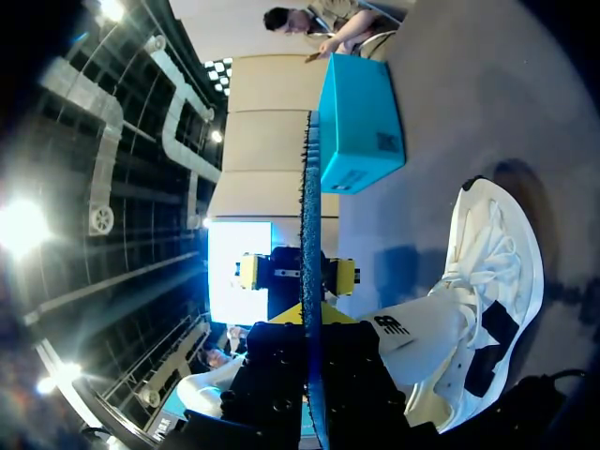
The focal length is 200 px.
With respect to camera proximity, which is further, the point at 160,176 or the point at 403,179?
the point at 160,176

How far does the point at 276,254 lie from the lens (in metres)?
0.230

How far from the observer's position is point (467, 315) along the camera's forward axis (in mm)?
101

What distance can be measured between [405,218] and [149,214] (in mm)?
5415

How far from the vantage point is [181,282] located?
16.104 feet

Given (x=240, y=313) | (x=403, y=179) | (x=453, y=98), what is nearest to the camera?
(x=453, y=98)

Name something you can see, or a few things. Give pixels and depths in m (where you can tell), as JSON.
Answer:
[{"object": "insole", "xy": [307, 206]}, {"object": "shoe", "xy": [478, 290], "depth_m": 0.102}]

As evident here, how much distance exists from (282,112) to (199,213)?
475.1 cm

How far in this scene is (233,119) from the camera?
206.2 centimetres

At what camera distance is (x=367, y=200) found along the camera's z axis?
56.5cm

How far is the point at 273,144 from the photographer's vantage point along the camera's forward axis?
7.077 ft

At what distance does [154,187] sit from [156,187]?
0.071m

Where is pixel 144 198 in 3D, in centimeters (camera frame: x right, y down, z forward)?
(-406.8, -78.3, 343.4)

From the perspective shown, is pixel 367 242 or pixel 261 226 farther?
pixel 261 226

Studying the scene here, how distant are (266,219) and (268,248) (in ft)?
0.952

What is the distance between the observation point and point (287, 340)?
68 millimetres

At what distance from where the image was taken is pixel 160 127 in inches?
129.50

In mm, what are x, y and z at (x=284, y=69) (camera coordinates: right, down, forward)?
(-359, -2009, 1844)
